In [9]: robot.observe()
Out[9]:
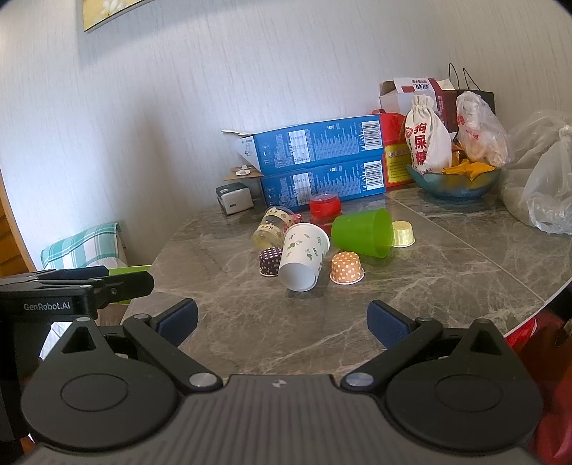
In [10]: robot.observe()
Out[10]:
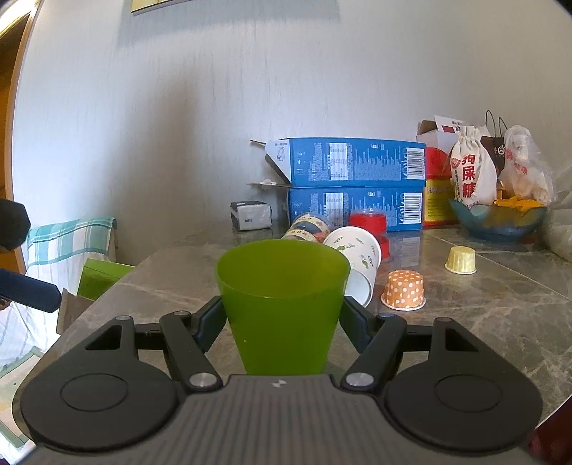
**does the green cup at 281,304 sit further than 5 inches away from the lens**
no

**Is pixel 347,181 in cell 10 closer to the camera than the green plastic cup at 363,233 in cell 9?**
no

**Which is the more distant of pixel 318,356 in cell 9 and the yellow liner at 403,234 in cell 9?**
the yellow liner at 403,234 in cell 9

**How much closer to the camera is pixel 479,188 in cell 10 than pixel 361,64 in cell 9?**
13.1 inches

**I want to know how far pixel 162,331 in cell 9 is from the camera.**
roughly 3.7 inches

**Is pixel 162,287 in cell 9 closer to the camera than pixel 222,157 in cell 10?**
yes

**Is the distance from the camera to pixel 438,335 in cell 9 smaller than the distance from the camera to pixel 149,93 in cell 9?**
yes

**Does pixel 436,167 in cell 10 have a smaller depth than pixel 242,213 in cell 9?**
yes

